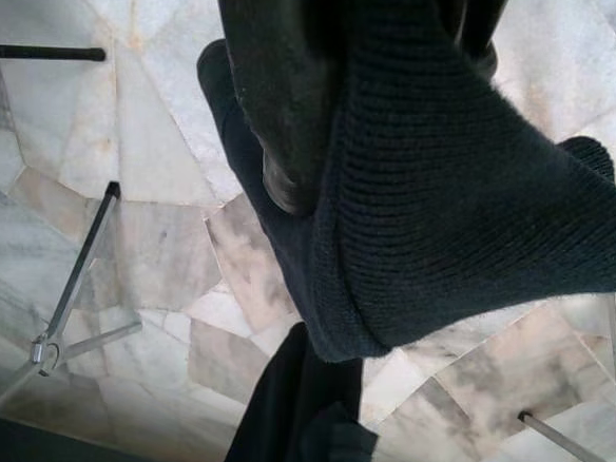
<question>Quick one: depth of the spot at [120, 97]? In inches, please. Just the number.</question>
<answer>32.0</answer>
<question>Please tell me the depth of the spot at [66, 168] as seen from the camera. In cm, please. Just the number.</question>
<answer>90.9</answer>
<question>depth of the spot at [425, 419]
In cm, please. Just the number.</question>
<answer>106.7</answer>
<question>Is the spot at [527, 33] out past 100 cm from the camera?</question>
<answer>Nope.</answer>
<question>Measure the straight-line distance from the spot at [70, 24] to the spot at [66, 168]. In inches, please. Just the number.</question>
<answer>11.4</answer>
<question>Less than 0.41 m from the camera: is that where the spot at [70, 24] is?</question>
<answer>Nope.</answer>
